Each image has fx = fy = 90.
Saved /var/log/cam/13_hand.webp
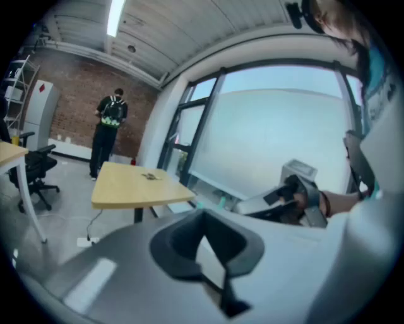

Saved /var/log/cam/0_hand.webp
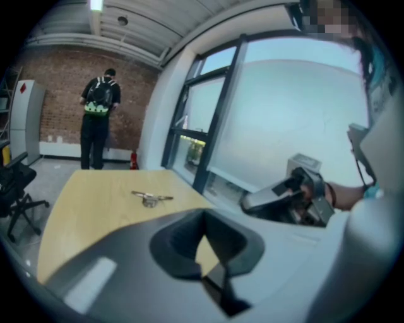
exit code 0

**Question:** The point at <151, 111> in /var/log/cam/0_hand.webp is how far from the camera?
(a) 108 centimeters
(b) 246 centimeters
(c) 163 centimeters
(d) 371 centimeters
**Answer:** (c) 163 centimeters

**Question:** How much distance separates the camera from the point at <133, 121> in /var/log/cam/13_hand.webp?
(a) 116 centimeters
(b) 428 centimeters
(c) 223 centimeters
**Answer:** (c) 223 centimeters

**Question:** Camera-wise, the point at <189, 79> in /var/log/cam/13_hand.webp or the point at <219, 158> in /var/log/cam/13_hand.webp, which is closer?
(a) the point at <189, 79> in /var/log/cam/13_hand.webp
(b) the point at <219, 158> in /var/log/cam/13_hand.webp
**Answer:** (b) the point at <219, 158> in /var/log/cam/13_hand.webp

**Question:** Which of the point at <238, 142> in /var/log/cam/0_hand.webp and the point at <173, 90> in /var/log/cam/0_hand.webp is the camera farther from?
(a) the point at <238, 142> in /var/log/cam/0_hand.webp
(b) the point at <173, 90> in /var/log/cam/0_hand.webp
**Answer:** (b) the point at <173, 90> in /var/log/cam/0_hand.webp

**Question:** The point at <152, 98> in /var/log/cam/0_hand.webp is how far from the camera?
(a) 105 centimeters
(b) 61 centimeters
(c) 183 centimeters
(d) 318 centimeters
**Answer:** (c) 183 centimeters

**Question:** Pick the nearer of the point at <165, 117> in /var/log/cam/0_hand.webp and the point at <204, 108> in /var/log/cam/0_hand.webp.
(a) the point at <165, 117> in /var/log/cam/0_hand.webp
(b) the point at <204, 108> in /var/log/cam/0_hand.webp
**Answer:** (b) the point at <204, 108> in /var/log/cam/0_hand.webp

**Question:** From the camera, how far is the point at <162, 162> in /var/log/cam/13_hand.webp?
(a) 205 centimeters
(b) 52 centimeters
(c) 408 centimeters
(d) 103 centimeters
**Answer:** (a) 205 centimeters

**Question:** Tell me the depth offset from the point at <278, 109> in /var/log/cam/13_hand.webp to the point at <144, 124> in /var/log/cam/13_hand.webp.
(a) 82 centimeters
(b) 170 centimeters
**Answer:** (b) 170 centimeters

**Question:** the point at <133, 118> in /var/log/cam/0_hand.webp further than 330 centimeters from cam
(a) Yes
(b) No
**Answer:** (b) No

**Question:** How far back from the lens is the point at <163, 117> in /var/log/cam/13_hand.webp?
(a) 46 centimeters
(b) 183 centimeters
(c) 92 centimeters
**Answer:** (b) 183 centimeters

